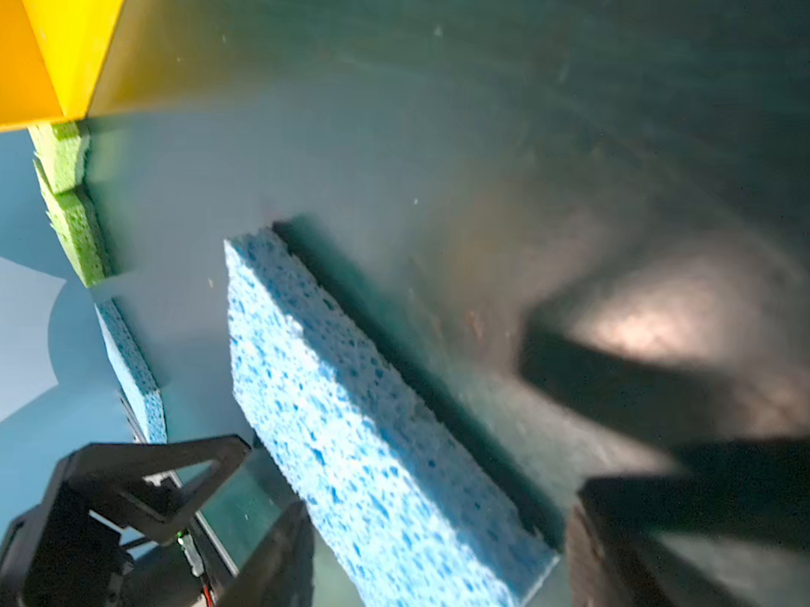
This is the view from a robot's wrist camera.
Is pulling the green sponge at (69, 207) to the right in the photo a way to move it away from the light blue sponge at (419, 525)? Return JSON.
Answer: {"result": "no"}
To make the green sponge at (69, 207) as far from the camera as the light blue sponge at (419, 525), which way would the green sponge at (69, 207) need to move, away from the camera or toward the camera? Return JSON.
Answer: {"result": "toward the camera"}
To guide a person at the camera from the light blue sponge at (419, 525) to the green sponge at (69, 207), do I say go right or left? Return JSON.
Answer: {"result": "left"}
